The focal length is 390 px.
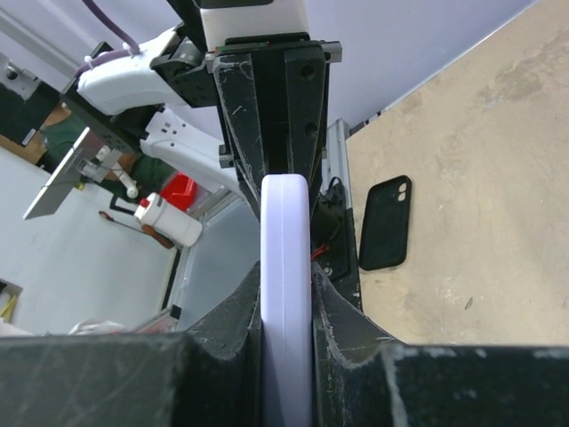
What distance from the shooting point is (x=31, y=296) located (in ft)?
7.611

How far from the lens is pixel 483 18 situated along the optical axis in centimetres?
65.8

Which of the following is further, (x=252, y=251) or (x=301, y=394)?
(x=252, y=251)

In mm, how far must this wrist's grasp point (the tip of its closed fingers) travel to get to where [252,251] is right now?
684

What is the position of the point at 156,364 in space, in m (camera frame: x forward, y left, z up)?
(0.034, 0.011, -0.013)

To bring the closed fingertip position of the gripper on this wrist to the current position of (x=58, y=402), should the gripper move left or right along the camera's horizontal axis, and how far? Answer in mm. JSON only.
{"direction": "left", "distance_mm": 20}

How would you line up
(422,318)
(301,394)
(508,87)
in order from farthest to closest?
(508,87) > (422,318) > (301,394)

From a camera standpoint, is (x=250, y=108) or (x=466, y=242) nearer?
(x=250, y=108)

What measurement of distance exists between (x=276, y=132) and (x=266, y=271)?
6.17 inches

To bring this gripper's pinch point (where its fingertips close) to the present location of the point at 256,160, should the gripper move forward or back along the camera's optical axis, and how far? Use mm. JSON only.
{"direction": "forward", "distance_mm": 81}

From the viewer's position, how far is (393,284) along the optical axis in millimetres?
508

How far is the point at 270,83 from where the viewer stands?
0.737 feet

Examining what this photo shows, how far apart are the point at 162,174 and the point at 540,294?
1.606 metres

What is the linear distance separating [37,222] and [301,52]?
9.390ft

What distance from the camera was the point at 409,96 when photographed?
0.707 meters

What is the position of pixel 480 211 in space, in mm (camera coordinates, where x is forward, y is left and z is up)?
(466, -241, 3)

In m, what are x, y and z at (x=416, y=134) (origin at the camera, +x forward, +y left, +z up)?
(0.633, -0.218, 0.130)

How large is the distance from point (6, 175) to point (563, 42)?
3.022 metres

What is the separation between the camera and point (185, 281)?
997mm

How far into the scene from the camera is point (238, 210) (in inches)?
38.89

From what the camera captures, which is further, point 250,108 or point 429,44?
point 429,44

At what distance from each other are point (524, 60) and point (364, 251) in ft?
1.172

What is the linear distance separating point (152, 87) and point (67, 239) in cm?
261.3

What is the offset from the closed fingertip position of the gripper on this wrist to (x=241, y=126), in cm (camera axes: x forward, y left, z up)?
(7.6, 2.6, 7.8)

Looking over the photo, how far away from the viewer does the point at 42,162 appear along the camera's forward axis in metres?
2.748

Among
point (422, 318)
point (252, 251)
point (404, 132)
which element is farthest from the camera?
point (252, 251)

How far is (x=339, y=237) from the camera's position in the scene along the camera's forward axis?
0.625 metres
